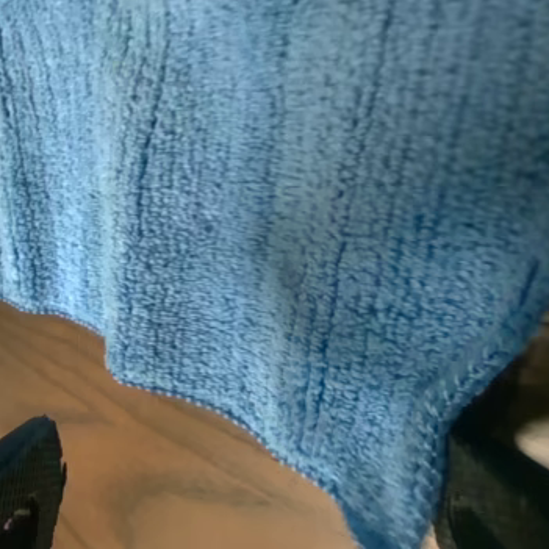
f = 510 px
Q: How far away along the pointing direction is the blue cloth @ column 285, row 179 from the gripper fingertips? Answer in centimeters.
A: Along where the gripper points, the separation between its tips and the blue cloth @ column 285, row 179 is 3.0 cm.
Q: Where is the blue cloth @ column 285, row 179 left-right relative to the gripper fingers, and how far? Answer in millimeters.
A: Lining my fingers up with the blue cloth @ column 285, row 179 takes a sideways move of 11 mm to the right.
